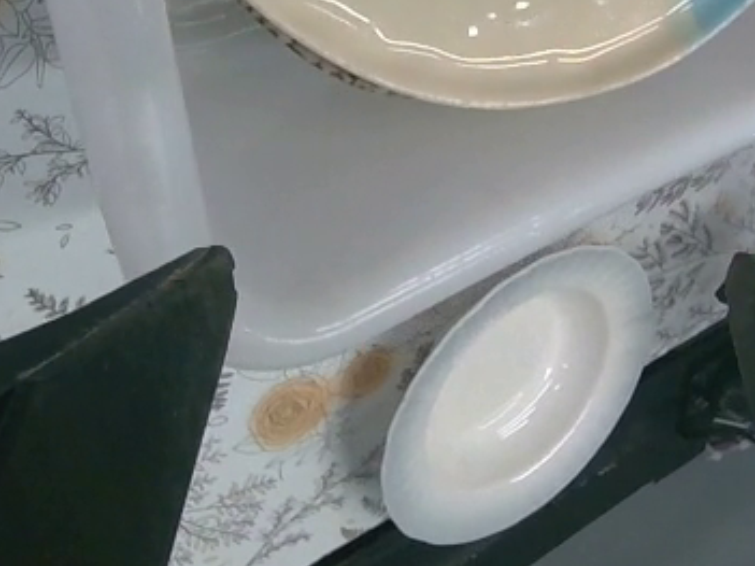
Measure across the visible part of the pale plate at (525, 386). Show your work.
True size: about 18.0 cm
Opposite edges: (409, 534), (629, 258)
Apparent size = sqrt((629 - 409)^2 + (534 - 258)^2) = 353 px
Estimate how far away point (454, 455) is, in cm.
45.7
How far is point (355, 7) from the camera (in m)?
0.205
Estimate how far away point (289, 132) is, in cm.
25.4
